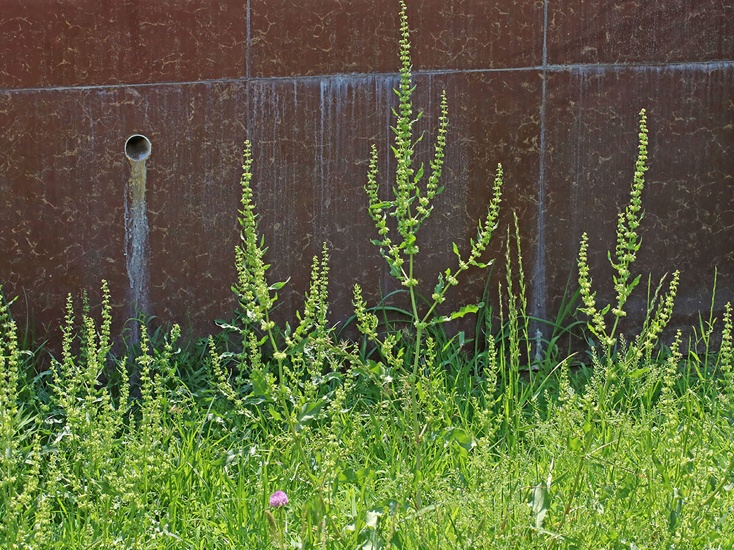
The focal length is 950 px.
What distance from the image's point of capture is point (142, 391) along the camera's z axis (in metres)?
2.88

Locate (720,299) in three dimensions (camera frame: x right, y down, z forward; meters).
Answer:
(1.60, 0.11, 4.28)

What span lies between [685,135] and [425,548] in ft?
8.77

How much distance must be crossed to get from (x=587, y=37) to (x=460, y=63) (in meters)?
0.57

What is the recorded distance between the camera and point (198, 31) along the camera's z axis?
4004mm

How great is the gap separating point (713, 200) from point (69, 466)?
115 inches

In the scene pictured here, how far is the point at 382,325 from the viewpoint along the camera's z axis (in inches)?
163

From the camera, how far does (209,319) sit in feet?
13.6

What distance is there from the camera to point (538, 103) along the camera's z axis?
4.12m

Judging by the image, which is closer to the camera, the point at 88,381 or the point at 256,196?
the point at 88,381

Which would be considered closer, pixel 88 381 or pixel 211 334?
pixel 88 381

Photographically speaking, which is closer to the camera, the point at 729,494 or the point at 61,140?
the point at 729,494

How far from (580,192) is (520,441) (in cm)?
143

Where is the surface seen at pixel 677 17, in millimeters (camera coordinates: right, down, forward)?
(1353, -1125, 4118)

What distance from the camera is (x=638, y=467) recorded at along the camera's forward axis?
2.28 m

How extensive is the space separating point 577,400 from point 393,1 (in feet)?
7.18

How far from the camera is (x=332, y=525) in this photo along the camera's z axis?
224cm

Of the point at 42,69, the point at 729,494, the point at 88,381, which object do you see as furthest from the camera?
the point at 42,69

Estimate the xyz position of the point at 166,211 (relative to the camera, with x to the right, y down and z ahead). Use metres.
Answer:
(-0.85, -0.27, 4.07)

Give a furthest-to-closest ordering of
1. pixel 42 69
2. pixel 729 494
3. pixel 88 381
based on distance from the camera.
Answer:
pixel 42 69, pixel 88 381, pixel 729 494

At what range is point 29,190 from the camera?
401 cm

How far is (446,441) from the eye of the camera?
7.27 ft

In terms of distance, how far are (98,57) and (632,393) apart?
254 cm
